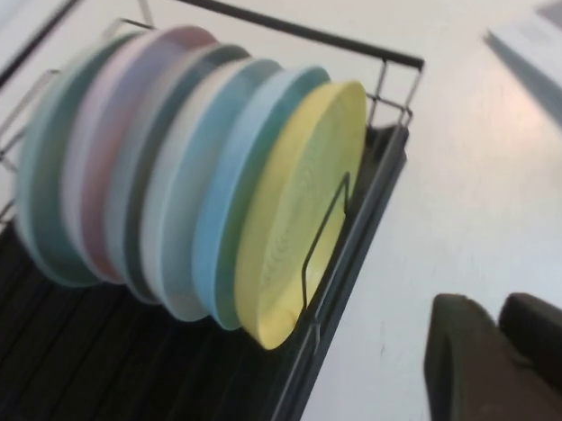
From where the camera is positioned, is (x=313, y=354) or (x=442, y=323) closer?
(x=442, y=323)

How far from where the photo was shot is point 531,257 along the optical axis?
430 mm

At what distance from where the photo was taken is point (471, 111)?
0.501 meters

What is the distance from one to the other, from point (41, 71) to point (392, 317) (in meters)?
0.445

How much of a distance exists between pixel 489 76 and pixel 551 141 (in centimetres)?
8.6

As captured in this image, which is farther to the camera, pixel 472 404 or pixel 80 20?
pixel 80 20

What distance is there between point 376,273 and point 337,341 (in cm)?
6.5

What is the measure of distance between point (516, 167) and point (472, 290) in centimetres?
11.9

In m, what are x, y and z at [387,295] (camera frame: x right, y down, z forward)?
(0.084, 0.067, 0.432)

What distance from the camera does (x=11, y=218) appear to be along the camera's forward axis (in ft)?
1.599

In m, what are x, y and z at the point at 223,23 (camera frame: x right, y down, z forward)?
(-0.061, -0.198, 0.584)

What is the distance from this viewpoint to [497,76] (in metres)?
0.514

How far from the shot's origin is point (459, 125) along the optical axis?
1.626 ft

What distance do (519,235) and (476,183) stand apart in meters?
0.055

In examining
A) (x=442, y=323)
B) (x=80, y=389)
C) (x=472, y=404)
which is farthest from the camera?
(x=80, y=389)

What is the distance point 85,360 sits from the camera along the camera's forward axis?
0.401 metres

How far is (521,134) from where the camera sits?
483 millimetres

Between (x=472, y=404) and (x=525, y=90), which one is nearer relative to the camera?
(x=472, y=404)

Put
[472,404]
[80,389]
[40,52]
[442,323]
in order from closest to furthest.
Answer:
[472,404], [442,323], [80,389], [40,52]

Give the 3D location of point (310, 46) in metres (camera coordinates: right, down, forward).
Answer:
(0.029, -0.165, 0.553)

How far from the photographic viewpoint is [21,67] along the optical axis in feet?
1.937

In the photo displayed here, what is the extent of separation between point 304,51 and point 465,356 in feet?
1.640

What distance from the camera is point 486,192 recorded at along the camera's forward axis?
462 mm
